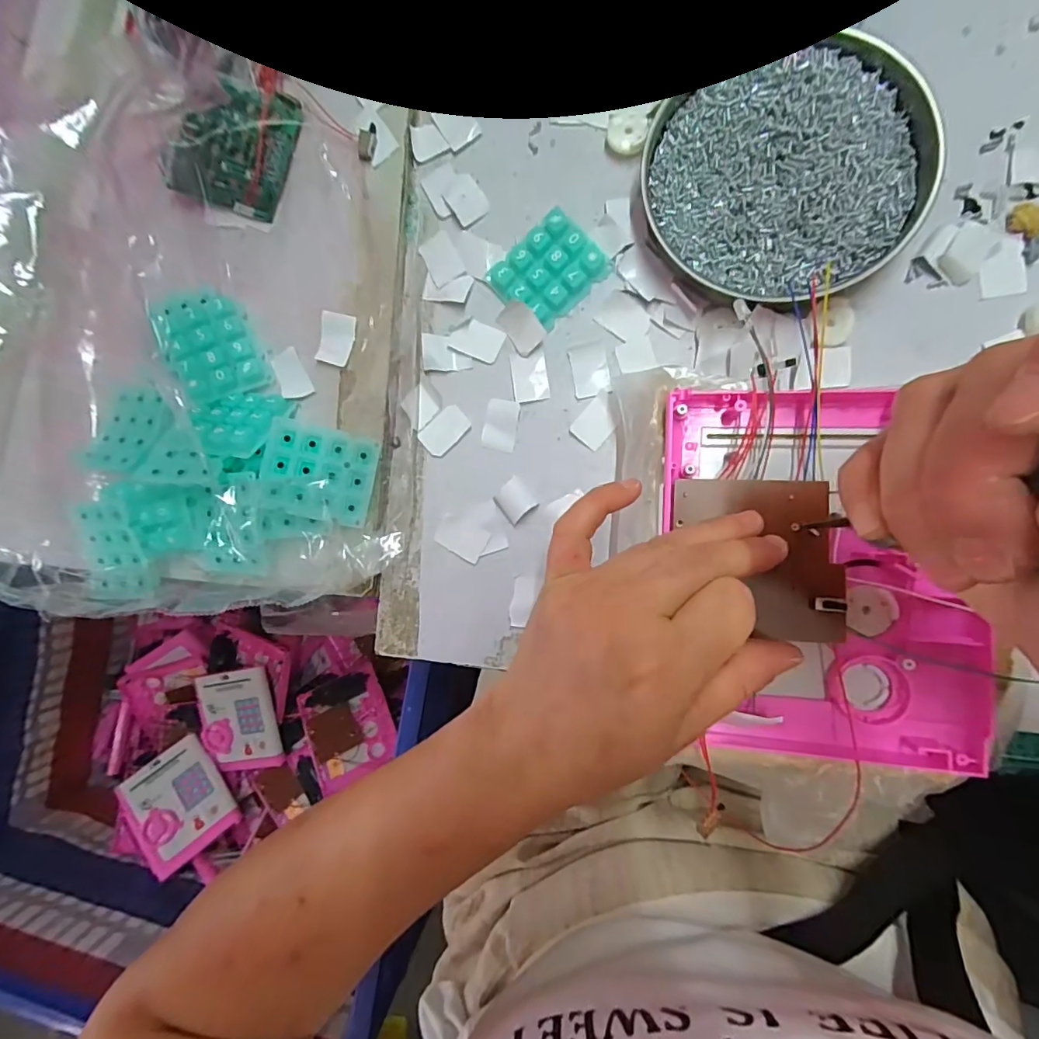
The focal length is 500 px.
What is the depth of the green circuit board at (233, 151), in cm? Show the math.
Edge pixels: (250, 88), (213, 208)
Real size ≈ 7.6 cm
Apparent size = √((250 - 213)² + (208 - 88)²) = 126 px
Distance = focal length · real size / apparent size = 500 · 7.6 / 126 = 30.2 cm
